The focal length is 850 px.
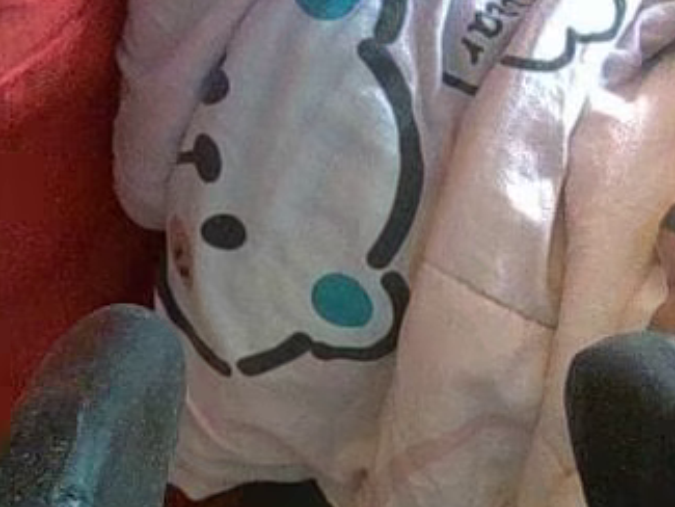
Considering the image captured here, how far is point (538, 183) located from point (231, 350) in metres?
0.16

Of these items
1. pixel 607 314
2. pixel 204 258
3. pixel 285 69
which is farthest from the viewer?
pixel 204 258

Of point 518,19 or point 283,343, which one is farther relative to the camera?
point 283,343

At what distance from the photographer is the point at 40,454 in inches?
2.64

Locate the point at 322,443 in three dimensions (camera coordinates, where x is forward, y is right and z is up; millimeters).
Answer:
(410, -7, -94)

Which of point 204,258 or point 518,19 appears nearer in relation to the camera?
point 518,19

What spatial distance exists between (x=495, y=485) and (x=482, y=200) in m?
0.12

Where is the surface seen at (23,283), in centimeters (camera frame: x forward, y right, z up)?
(39.5, -14.9, -1.4)

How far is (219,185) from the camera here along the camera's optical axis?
1.210 feet

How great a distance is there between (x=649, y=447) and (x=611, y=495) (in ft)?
0.04

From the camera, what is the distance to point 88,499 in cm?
6.4

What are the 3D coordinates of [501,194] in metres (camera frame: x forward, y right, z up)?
(0.318, 0.061, 0.022)

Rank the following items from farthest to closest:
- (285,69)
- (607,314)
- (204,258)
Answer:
1. (204,258)
2. (285,69)
3. (607,314)

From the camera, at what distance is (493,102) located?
1.054ft

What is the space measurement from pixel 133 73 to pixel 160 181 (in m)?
0.05

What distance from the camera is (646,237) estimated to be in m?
0.30

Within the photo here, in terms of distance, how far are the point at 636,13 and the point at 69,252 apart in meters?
0.28

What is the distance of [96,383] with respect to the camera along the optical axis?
3.11 inches

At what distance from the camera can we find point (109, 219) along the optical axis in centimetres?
43.4

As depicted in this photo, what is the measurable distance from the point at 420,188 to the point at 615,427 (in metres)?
0.25

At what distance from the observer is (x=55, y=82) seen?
1.123 ft

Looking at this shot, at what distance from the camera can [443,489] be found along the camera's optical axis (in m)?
0.35
